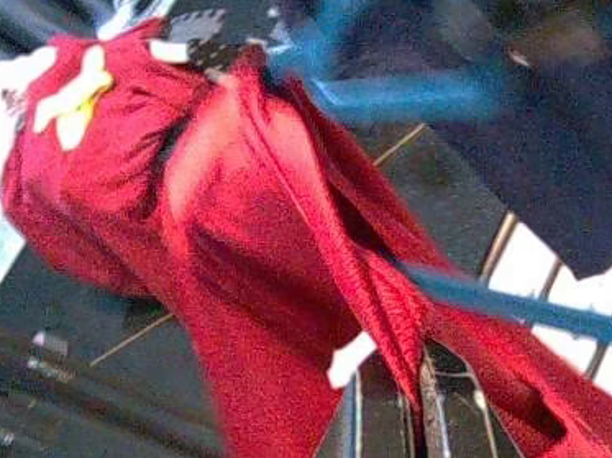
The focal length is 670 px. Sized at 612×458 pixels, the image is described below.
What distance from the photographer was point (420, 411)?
83mm

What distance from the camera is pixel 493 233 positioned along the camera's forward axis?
115.5 cm

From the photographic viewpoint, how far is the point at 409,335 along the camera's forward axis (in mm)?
94

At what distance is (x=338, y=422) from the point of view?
81mm

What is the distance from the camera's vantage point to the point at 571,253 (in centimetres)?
58.3

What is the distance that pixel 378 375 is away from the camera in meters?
0.087

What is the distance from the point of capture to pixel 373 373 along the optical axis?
0.286 ft

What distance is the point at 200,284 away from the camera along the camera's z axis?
0.143m

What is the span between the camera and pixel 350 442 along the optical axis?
0.077 meters

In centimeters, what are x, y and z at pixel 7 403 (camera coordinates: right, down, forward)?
(-16.1, 9.4, 36.3)

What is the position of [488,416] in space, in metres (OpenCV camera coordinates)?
(0.023, 0.023, 0.079)
